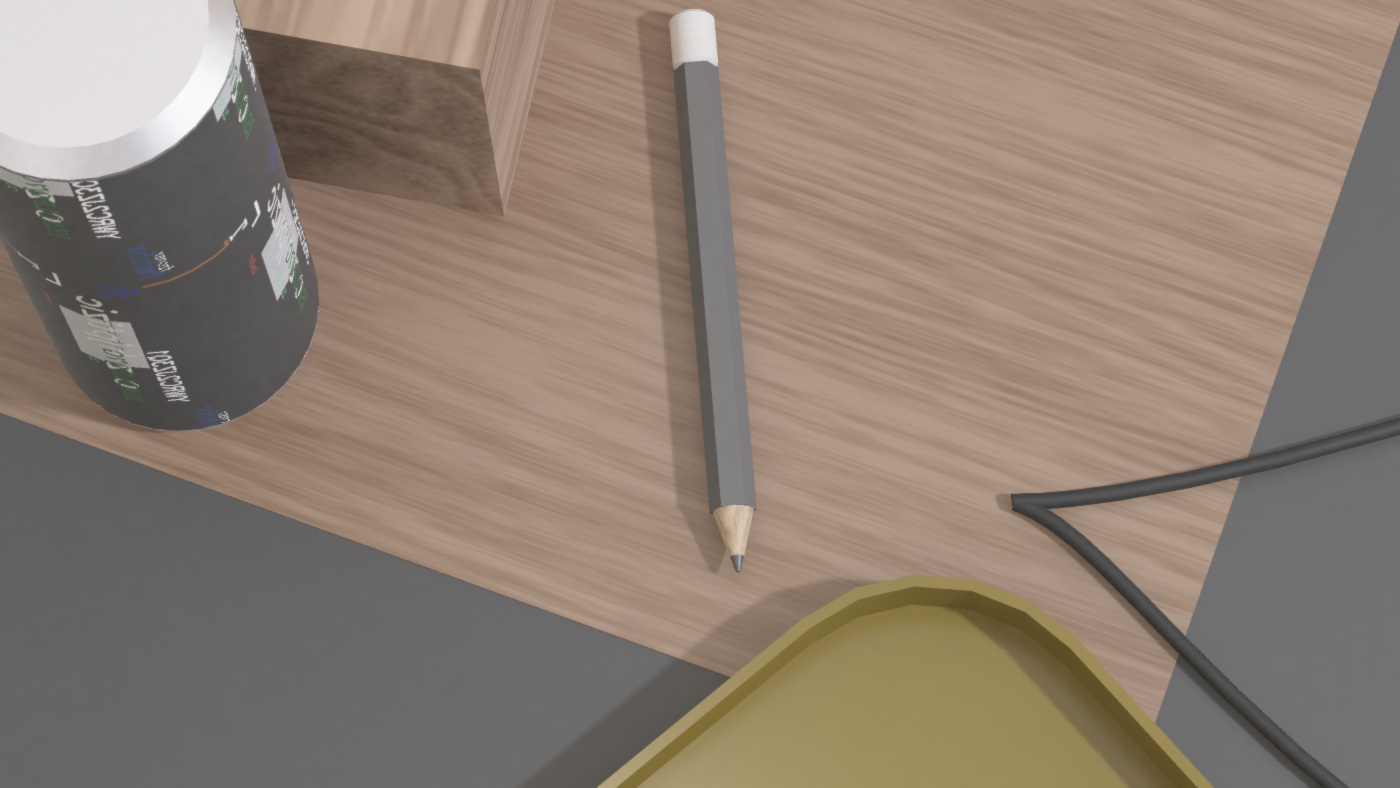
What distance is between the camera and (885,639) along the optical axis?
724mm

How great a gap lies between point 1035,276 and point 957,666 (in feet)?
0.272

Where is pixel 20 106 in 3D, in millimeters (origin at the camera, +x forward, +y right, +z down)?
(621, -112, -47)

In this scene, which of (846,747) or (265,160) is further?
(846,747)

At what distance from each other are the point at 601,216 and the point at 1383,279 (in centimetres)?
15.6

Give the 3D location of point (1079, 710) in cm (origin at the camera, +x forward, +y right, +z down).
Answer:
(71.9, 7.2, 6.0)

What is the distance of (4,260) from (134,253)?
0.112m

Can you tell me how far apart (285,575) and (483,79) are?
10.8 cm

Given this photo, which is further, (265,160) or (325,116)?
(325,116)

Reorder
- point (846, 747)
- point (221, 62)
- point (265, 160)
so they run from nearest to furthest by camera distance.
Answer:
point (221, 62) < point (265, 160) < point (846, 747)

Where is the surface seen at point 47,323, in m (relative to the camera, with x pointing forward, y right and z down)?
(0.708, -0.122, -0.013)

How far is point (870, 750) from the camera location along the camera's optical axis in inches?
28.21

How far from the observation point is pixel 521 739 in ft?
2.368

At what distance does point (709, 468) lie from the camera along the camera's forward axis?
73.3 cm

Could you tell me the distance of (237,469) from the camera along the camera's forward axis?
29.16 inches

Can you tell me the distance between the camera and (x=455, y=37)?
27.32 inches

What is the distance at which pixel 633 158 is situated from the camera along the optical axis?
2.499 ft

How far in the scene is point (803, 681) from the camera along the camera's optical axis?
721 mm

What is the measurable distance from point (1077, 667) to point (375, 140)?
0.555ft

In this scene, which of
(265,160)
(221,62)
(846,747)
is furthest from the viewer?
(846,747)

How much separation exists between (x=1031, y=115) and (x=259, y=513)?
0.174 m

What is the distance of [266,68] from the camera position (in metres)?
0.711
